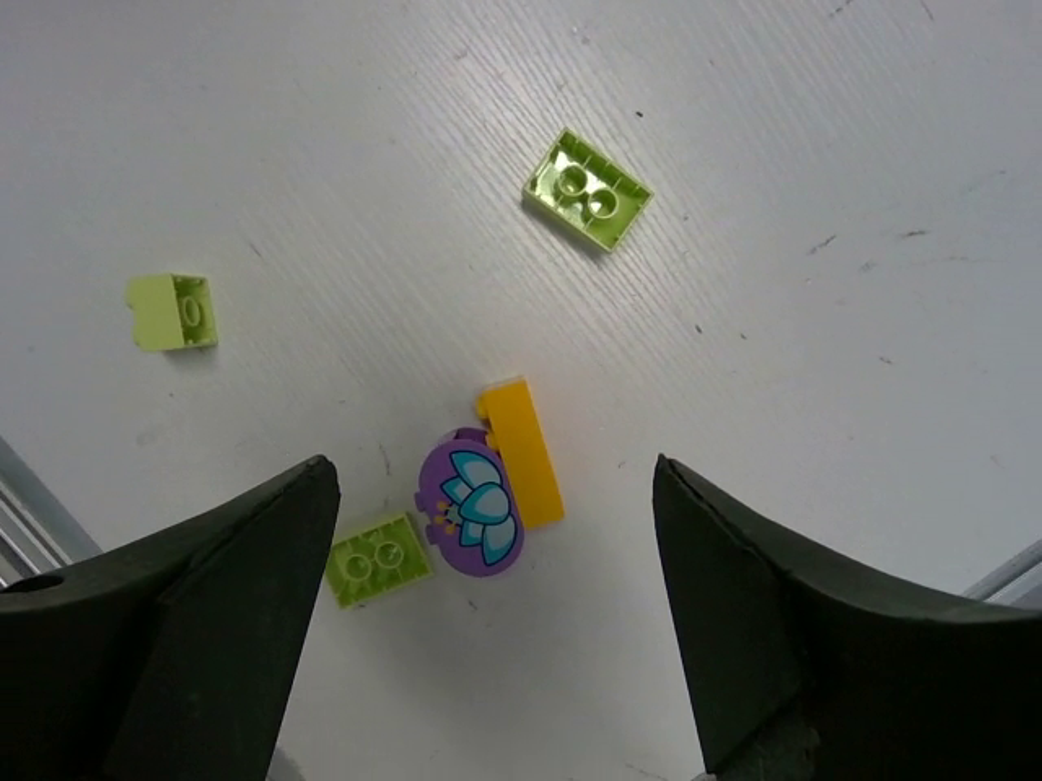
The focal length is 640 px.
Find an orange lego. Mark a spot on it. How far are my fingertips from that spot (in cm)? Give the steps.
Where the fingertips would meet: at (494, 471), depth ≈ 14.9 cm
Orange lego: at (521, 454), depth ≈ 27.6 cm
Ahead = object depth − fingertip depth = 27.6 − 14.9 = 12.7 cm
Right of the fingertips ≈ 0.6 cm
Down from the fingertips ≈ 0.7 cm
Distance = √(ahead² + right² + down²) = √(12.7² + 0.6² + 0.7²) = 12.7 cm
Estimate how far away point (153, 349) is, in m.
0.269
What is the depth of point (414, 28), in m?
0.281
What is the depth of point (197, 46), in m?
0.281
